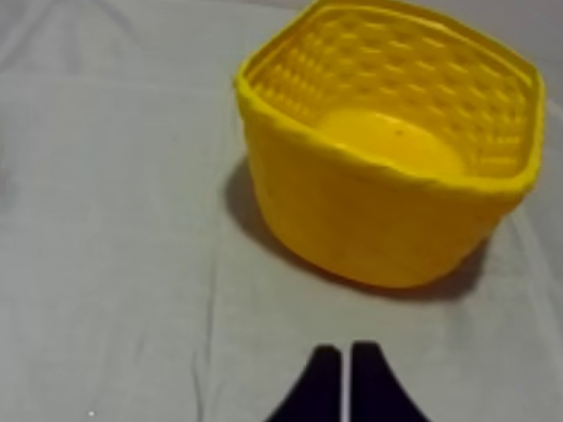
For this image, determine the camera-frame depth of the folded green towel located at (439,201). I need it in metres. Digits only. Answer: no folded green towel in view
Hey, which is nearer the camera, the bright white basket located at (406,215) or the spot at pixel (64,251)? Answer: no bright white basket visible
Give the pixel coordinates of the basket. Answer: (391,139)
